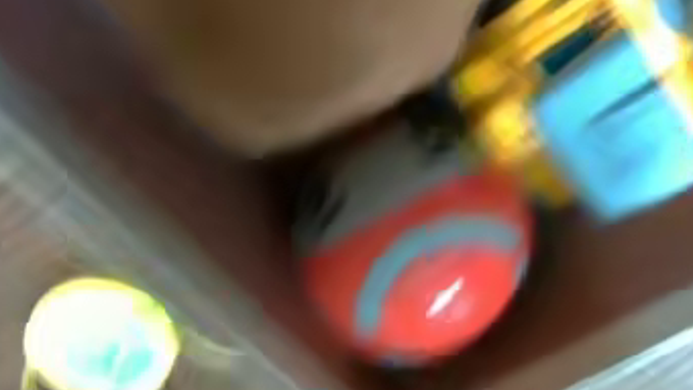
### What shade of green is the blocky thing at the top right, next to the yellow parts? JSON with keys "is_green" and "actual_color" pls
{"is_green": false, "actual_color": "light blue"}

### Is it the point at [541, 162] or the point at [563, 68] that's closer to the camera?
the point at [563, 68]

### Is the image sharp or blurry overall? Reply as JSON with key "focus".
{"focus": "blurry"}

### Compared with the point at [155, 352], is the red ball seen at [414, 274] closer to the camera?
yes

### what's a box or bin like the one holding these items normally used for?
It's normally used for storing or carrying things.

